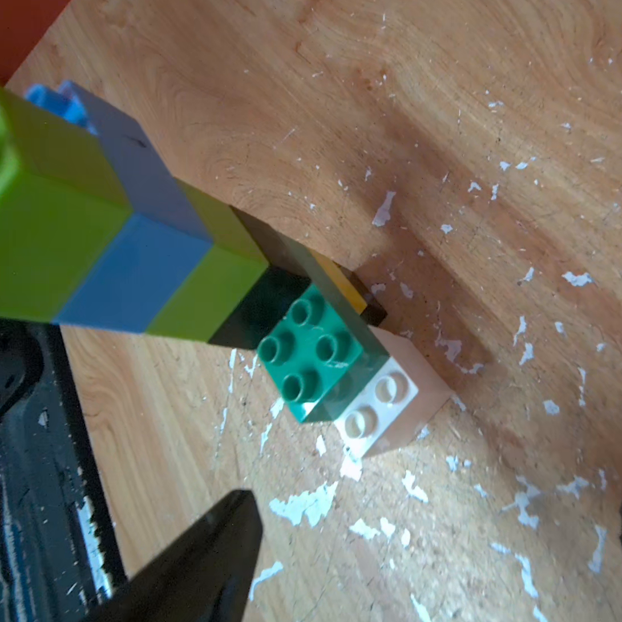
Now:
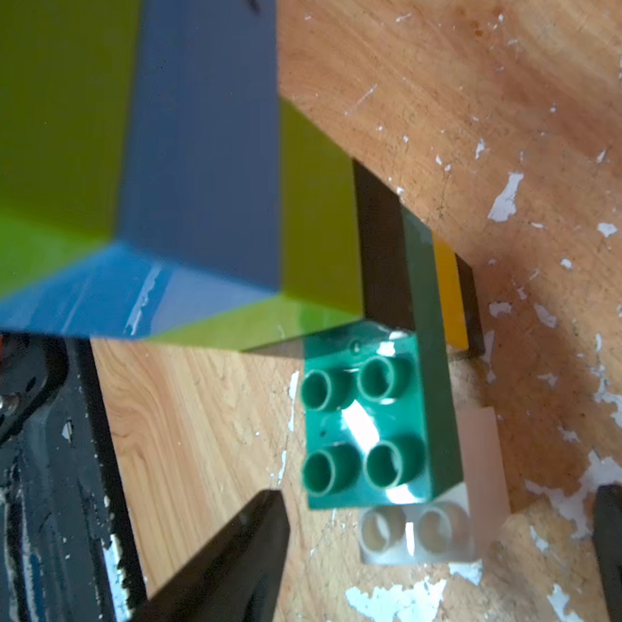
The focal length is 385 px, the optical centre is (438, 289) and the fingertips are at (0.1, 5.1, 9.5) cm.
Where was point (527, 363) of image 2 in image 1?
[394, 325]
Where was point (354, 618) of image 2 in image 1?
[275, 520]
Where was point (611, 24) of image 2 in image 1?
[454, 85]
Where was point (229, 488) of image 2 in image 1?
[182, 442]
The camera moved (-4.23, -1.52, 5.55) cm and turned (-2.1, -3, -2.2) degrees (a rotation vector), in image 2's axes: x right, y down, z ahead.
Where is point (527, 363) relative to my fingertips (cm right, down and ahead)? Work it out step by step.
In image 1: (394, 325)
Lens distortion: small
With the camera's turn undone = (394, 325) rotated by (2.1, 3, 2.2) degrees = (413, 309)
Shift in x = 413 - 527 = -114 px
Pixels from centre = 413 - 438 = -25 px
Depth = (focal length * move right - pixels from centre * move ahead) / shift = (385 * (-4.23) - (-25) * 5.55) / (-114) = (-1628.55 - (-138.75)) / (-114) = -1489.8 / (-114) = 13.1 cm
Right of the camera = (x - centre x) * depth / focal length = (527 - 438) * 13.1 / 385 = 3.0 cm
Down from the camera = (y - centre y) * depth / focal length = (363 - 289) * 13.1 / 385 = 2.5 cm
Offset = (right, down, depth) - fingertips = (3.0, 2.5, 13.1) - (0.1, 5.1, 9.5) = (2.9, -2.6, 3.6) cm
Between the fingers? no
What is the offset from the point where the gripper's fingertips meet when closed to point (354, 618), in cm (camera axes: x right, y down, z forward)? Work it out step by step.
In image 1: (275, 520)
Lens distortion: small
With the camera's turn undone = (275, 520) rotated by (2.1, 3, 2.2) degrees = (293, 491)
Shift in y = 491 - 618 = -127 px
Pixels from centre = 491 - 289 = 202 px
Depth = (focal length * move down - pixels from centre * move ahead) / shift = (385 * (-1.52) - 202 * 5.55) / (-127) = (-585.2 - 1121.1) / (-127) = -1706.3 / (-127) = 13.4 cm
Right of the camera ≈ -2.9 cm
Down from the camera ≈ 10.7 cm
Offset = (right, down, depth) - fingertips = (-2.9, 10.7, 13.4) - (0.1, 5.1, 9.5) = (-3.0, 5.6, 3.9) cm
Between the fingers? no
